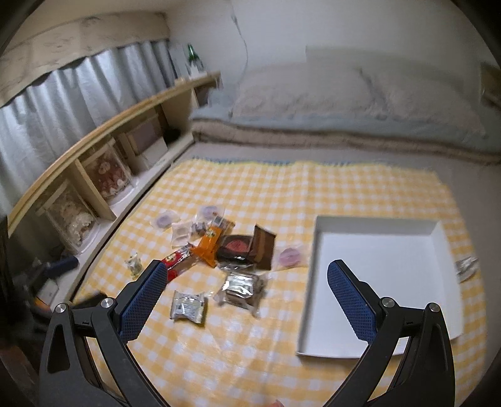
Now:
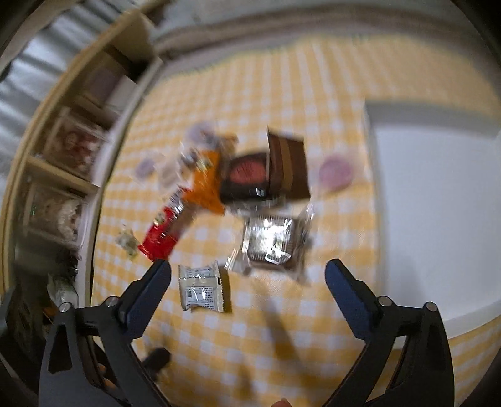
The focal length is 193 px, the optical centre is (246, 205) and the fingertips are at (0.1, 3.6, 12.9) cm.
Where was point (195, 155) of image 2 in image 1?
[205, 227]
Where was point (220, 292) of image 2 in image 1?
[201, 311]
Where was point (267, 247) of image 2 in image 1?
[239, 287]
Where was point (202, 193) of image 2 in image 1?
[204, 250]
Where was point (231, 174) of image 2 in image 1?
[225, 244]
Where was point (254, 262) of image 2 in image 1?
[228, 296]
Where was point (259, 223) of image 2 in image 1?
[237, 274]
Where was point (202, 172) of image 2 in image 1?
[208, 238]
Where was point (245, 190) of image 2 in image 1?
[233, 255]
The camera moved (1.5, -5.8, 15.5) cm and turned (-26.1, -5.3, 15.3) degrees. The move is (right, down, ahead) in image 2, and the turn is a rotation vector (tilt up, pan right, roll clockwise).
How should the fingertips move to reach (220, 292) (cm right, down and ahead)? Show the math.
Same point in image 1: (201, 311)
Lens distortion: too large to triangulate
Depth by eye ≈ 22.6 cm
Right of the camera ≈ -3.3 cm
Down from the camera ≈ 11.1 cm
From the fingertips = (right, down, depth) − fingertips = (-3.3, 11.1, 22.6) − (0.1, 3.6, 12.9) = (-3.4, 7.5, 9.7) cm
Would closing now pinch that exact spot? no
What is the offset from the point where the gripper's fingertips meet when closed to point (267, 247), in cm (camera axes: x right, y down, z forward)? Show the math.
Same point in image 1: (239, 287)
Lens distortion: too large to triangulate
Depth by eye ≈ 20.5 cm
Right of the camera ≈ 2.3 cm
Down from the camera ≈ 4.6 cm
From the fingertips = (right, down, depth) − fingertips = (2.3, 4.6, 20.5) − (0.1, 3.6, 12.9) = (2.2, 1.0, 7.6) cm
Would closing now pinch that exact spot? no
